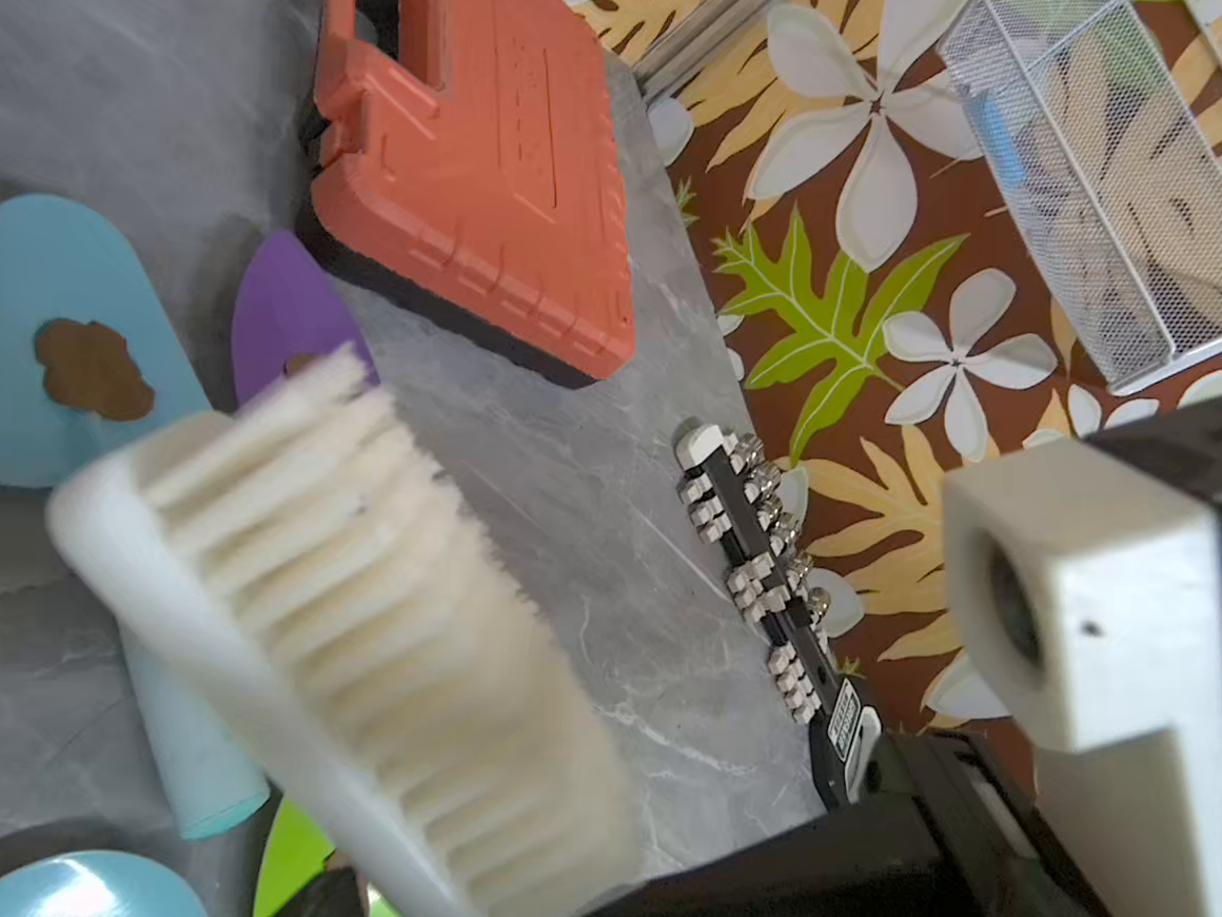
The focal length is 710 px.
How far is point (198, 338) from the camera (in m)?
0.281
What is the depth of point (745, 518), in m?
0.560
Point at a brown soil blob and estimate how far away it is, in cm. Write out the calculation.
Location: (81, 349)
Opposite edges: (81, 410), (109, 327)
Apparent span = sqrt((109 - 81)**2 + (410 - 327)**2) = 88 px
Physical span ~ 2.9 cm
Depth = focal length * physical span / apparent span = 710 * 2.9 / 88 = 23.4 cm
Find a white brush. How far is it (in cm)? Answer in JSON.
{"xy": [271, 538], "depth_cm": 7.5}
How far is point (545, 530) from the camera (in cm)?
40.4
